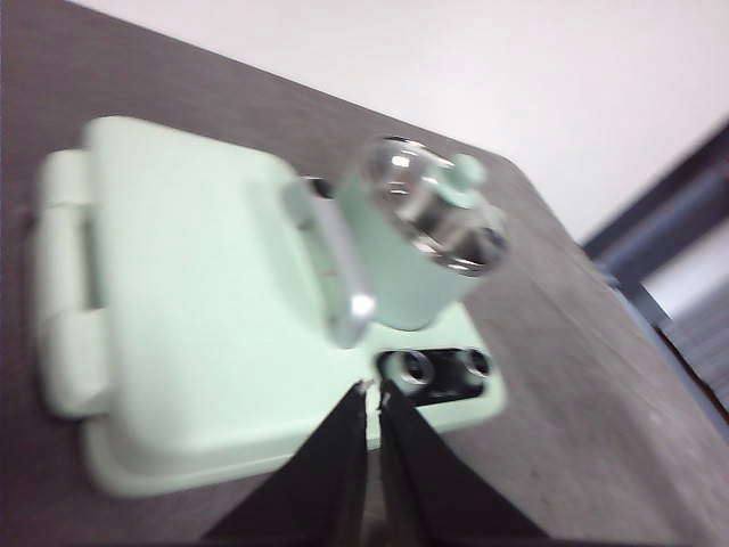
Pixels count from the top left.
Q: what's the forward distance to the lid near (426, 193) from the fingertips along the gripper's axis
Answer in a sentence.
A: The remaining forward travel before the fingers are even with the lid near (426, 193) is 32.3 centimetres.
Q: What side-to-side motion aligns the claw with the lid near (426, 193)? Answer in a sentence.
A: For the fingers to line up with the lid near (426, 193), the hand should shift 4.4 centimetres to the right.
